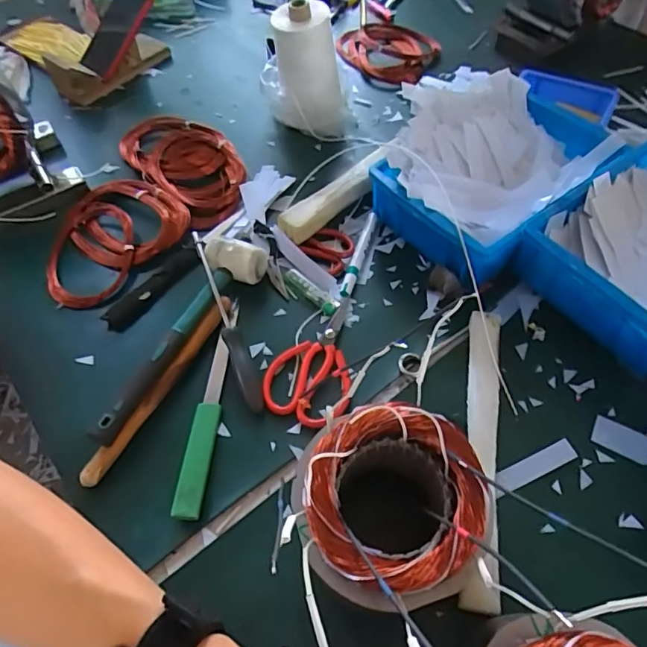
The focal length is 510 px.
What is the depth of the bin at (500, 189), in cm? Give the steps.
Opposite edges: (403, 87), (572, 190)
True span ≈ 26.1 cm
Apparent span = √((572 - 403)² + (190 - 87)²) = 198 px
Depth = focal length × true span / apparent span = 510 × 26.1 / 198 = 67.2 cm
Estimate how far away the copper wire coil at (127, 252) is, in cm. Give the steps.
Opposite edges: (49, 295), (170, 193)
True span ≈ 21.2 cm
Apparent span = √((170 - 49)² + (295 - 193)²) = 158 px
Depth = focal length × true span / apparent span = 510 × 21.2 / 158 = 68.4 cm
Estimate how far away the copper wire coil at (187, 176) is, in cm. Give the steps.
Opposite edges: (144, 120), (234, 210)
True span ≈ 19.0 cm
Apparent span = √((234 - 144)² + (210 - 120)²) = 127 px
Depth = focal length × true span / apparent span = 510 × 19.0 / 127 = 76.3 cm
